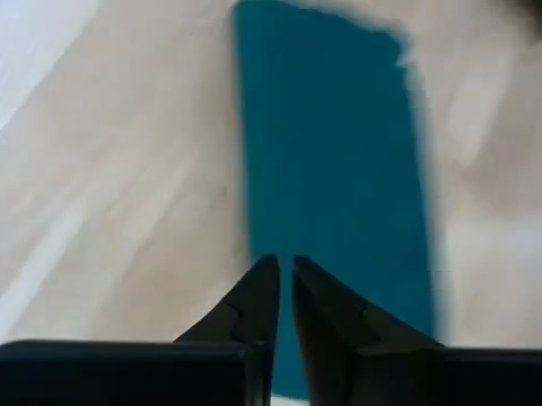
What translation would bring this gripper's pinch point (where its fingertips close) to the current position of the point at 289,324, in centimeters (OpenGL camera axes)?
(0.9, -5.8, -12.7)

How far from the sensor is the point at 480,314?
317mm

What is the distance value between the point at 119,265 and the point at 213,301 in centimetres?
6.2

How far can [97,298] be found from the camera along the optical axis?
0.20 meters

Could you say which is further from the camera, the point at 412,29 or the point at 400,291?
the point at 412,29

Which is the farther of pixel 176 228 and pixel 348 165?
pixel 348 165

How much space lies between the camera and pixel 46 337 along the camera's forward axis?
0.617 feet

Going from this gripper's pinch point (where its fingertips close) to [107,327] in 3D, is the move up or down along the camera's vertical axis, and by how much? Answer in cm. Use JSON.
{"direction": "down", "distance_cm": 5.1}

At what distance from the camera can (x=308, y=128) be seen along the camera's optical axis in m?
0.27

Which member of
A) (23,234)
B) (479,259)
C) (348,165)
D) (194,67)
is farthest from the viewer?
(479,259)

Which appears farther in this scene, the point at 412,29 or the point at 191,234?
the point at 412,29

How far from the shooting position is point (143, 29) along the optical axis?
0.23 meters

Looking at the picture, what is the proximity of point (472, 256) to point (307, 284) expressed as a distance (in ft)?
0.95

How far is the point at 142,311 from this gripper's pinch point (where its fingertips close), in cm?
13.4

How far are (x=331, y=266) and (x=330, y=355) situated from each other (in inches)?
7.65

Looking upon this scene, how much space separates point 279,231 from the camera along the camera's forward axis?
0.817ft

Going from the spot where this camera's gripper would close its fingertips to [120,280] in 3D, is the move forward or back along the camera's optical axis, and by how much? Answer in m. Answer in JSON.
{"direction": "forward", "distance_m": 0.097}

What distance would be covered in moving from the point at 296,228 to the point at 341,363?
0.19m

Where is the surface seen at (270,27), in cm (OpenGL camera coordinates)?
(-0.1, 12.6, -26.4)

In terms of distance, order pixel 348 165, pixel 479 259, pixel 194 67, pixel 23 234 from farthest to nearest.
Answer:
1. pixel 479 259
2. pixel 348 165
3. pixel 194 67
4. pixel 23 234

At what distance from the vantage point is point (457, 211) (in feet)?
1.05

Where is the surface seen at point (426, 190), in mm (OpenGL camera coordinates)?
(127, 11, -309)

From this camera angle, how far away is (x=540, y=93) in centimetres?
38.7

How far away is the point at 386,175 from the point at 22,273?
0.833ft

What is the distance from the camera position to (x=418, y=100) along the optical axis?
318 mm

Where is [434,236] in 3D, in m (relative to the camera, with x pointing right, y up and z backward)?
(0.132, -0.027, -0.306)

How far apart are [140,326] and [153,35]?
18.3 cm
